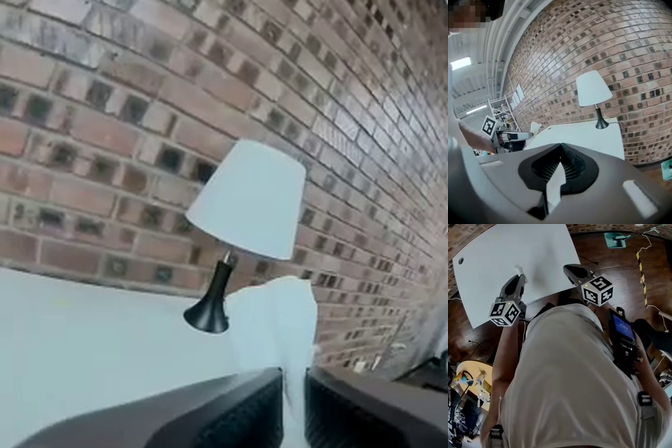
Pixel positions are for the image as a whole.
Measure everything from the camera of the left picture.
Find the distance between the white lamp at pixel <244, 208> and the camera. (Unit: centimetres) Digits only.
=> 39.7
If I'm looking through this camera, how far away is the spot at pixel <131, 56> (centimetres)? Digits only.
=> 43.4
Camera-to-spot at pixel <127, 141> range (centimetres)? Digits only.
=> 47.6
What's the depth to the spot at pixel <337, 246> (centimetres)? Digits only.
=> 78.6
